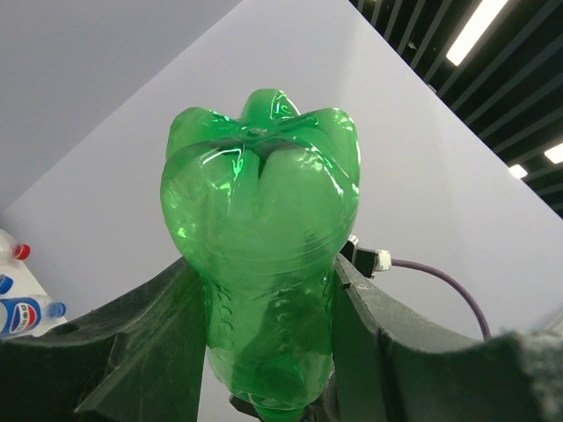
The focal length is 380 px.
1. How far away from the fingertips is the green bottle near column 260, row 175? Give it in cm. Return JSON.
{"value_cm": 6.0}
